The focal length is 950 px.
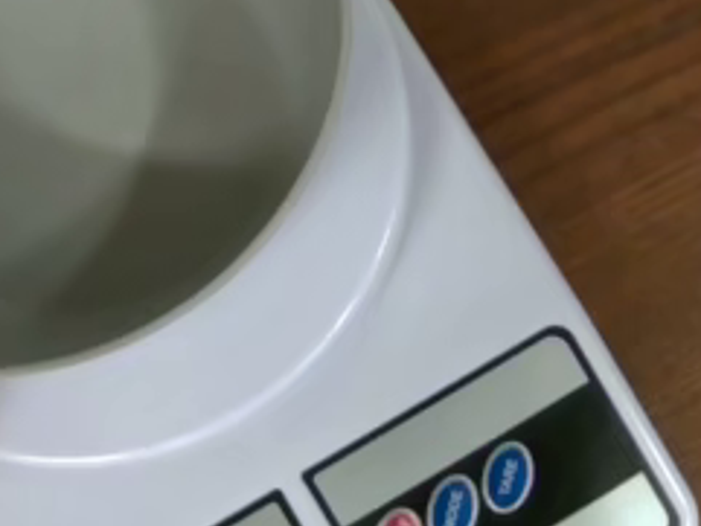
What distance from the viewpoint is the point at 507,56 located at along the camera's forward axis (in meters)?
0.248

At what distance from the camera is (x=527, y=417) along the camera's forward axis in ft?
0.690

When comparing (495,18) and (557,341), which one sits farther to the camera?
(495,18)

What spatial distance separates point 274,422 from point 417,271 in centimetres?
4.7

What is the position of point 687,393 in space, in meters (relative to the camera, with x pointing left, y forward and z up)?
(-0.084, 0.228, -0.032)

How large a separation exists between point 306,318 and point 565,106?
3.68 inches

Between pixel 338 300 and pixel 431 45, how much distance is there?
0.274ft

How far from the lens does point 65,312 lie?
19.8cm

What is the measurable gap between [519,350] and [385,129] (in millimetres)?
58

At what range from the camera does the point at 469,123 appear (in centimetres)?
24.5

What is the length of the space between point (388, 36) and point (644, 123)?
0.074 meters

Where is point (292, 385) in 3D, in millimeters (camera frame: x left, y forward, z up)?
(12, 203, -26)

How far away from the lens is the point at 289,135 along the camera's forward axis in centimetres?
20.0

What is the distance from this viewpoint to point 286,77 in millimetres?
203

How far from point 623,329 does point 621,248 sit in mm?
21

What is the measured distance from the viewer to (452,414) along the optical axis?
0.692 feet

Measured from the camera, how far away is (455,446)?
0.690ft

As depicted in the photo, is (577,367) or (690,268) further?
(690,268)

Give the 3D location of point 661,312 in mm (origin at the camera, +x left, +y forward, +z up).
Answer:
(-78, 232, -12)

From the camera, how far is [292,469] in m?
0.211
